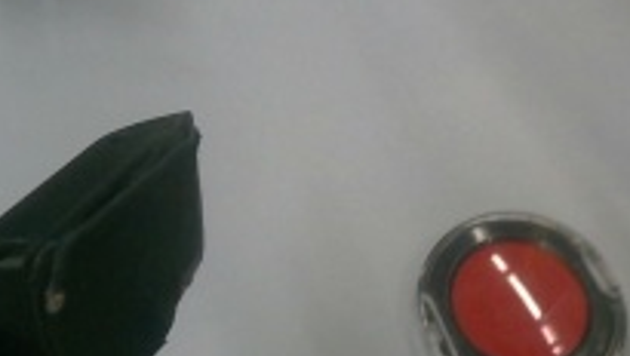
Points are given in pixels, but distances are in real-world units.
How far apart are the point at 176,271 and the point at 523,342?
130 mm

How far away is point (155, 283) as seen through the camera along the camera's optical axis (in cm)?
8.4

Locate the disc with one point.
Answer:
(520,308)

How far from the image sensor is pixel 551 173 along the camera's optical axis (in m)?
0.231

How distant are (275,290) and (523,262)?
0.076 m

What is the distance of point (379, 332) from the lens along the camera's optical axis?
201mm

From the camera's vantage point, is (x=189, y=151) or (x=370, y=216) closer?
(x=189, y=151)

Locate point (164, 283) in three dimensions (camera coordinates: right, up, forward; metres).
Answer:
(-0.018, -0.012, 0.086)

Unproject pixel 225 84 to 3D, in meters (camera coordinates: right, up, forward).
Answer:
(-0.034, 0.037, 0.266)

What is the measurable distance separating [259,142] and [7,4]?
13.8 centimetres

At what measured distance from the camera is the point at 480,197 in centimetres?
22.7

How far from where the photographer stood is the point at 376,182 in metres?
0.233

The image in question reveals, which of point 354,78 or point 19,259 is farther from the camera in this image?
point 354,78

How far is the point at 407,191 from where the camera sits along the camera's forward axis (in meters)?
0.230

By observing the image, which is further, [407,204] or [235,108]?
[235,108]

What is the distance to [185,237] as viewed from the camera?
0.293ft

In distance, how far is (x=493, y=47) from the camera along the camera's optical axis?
0.272 meters

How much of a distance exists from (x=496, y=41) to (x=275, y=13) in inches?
3.80
